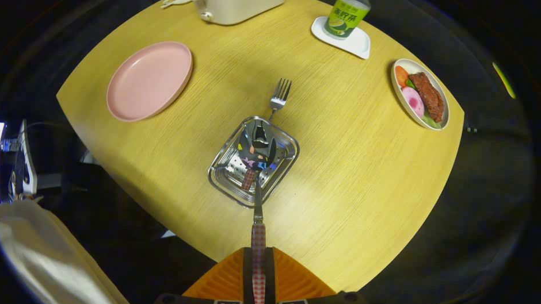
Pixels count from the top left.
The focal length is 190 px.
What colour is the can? The can is green.
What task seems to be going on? Handling cutlery at a table.
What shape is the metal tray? The metal tray is rectangular with rounded corners.
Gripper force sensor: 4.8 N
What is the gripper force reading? The gripper force reading is 4.8 N.
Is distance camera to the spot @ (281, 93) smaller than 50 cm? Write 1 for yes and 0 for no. 1
